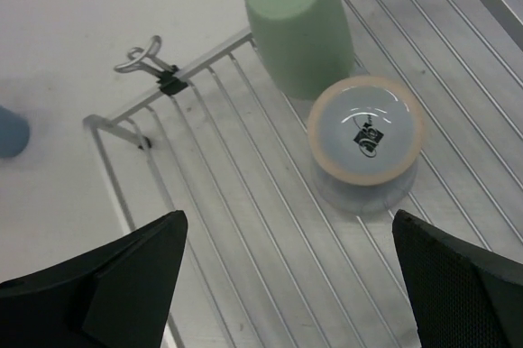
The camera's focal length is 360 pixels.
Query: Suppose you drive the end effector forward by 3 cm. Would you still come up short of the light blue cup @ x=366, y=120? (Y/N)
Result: Y.
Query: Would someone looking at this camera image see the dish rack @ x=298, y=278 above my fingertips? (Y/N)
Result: N.
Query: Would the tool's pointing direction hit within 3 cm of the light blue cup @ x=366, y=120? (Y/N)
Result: N.
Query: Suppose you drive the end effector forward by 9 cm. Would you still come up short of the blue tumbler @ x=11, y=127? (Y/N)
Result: Y.
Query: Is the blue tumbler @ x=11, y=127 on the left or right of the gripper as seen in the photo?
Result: Left.
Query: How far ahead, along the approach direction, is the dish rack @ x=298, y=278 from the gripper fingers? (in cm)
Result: 5.4 cm.
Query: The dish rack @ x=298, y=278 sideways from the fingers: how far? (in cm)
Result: 0.9 cm to the right.
